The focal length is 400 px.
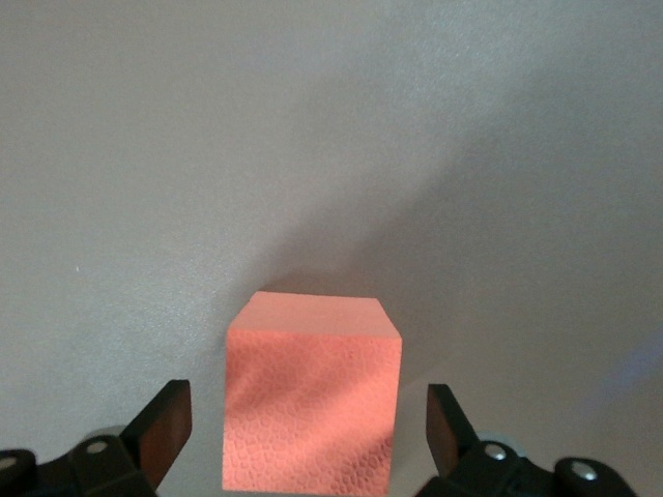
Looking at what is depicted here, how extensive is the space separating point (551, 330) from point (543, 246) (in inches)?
1.69

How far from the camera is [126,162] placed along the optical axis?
187mm

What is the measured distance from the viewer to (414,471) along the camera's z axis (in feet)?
0.68

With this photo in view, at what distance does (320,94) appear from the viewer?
185mm

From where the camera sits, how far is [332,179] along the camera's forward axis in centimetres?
18.9

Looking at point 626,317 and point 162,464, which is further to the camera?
point 626,317

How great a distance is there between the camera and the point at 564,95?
7.32 inches

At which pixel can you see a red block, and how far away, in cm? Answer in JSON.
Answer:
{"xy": [312, 400], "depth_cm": 13.8}

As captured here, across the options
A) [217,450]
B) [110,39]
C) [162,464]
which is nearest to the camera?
[162,464]

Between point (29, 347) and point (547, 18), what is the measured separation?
29.3 centimetres

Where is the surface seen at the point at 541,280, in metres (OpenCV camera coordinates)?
(0.102, 0.013, 0.196)

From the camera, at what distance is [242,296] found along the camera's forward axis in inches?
7.70

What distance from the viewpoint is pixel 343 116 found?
18.6 cm

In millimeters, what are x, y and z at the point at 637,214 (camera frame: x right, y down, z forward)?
(147, -19, 193)

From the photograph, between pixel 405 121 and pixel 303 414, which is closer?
pixel 303 414

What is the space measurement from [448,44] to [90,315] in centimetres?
21.4

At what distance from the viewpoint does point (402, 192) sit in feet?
0.62

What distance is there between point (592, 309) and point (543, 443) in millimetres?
74
